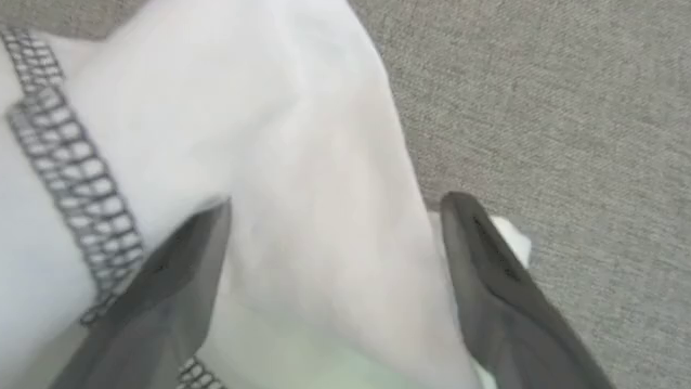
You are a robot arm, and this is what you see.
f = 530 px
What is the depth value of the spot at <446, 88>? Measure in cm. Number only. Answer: 13.4
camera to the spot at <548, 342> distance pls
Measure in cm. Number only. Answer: 7.7
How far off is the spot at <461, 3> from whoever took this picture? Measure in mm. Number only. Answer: 135
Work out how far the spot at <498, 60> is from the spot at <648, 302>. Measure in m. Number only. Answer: 0.072
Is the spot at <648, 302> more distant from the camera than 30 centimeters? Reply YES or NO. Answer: NO
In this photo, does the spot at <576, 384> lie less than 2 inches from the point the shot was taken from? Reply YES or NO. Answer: NO
